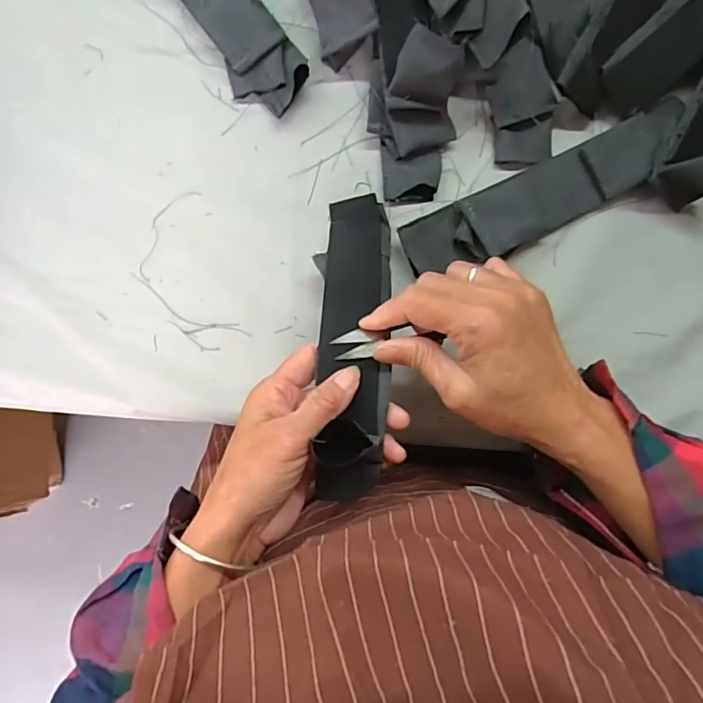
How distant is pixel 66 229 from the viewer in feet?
1.290

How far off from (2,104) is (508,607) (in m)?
0.485

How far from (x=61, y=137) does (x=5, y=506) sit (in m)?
0.808

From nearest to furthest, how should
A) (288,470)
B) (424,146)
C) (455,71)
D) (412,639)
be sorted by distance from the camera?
(412,639)
(288,470)
(455,71)
(424,146)

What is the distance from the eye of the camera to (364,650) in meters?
0.180

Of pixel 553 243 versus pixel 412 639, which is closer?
pixel 412 639

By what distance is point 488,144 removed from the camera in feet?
1.268

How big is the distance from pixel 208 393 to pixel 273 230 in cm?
13.2

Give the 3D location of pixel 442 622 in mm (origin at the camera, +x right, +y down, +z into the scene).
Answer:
(32, 95, 179)

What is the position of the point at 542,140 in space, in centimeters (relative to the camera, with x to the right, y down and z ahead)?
(14.3, -15.7, 38.1)

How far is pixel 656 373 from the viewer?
370mm

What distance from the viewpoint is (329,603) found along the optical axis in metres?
0.191

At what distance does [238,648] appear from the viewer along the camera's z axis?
0.193 metres

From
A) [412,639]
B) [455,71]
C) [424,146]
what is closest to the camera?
[412,639]

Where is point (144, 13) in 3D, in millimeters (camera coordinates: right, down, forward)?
(-163, -265, 400)

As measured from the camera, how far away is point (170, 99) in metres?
0.397

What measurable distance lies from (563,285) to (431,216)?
111 mm

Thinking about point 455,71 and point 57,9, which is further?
point 57,9

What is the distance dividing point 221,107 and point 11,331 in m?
0.234

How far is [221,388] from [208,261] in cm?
9.7

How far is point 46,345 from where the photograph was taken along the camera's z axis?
384 mm

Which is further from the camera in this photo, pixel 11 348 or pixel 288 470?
pixel 11 348

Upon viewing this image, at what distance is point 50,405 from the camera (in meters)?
0.381
